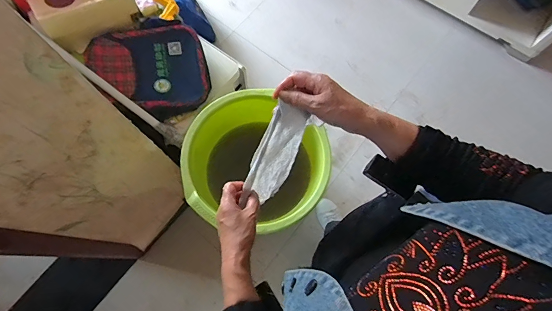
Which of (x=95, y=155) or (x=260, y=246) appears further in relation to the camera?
(x=260, y=246)

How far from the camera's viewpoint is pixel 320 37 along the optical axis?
5.338 ft

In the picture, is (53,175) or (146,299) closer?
(53,175)

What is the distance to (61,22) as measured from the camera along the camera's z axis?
3.027 feet

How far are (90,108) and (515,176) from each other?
0.657m

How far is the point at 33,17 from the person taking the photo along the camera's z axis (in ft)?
2.993

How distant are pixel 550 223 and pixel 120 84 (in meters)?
1.012

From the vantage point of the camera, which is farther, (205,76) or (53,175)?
(205,76)

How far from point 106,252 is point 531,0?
1828 millimetres

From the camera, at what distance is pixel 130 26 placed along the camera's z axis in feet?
3.353

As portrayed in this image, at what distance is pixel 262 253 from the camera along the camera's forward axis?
4.547ft

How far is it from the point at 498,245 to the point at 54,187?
29.23 inches

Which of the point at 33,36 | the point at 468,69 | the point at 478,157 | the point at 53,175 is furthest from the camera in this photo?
the point at 468,69

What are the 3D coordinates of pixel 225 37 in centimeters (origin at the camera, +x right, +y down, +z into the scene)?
(-23.6, -54.7, 161.1)

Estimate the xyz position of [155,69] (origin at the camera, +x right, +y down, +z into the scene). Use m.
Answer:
(-0.356, -0.252, 1.023)

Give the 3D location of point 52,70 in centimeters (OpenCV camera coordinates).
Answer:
(-33.5, -12.8, 52.1)

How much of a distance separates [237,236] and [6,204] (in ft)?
1.439

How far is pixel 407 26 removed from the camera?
5.548 feet

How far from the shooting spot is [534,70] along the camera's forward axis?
1.565 m

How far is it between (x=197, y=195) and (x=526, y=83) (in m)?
1.605

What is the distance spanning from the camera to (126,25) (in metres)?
1.015

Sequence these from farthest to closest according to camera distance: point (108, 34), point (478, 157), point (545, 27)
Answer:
point (545, 27) > point (108, 34) > point (478, 157)

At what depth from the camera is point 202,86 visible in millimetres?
1041
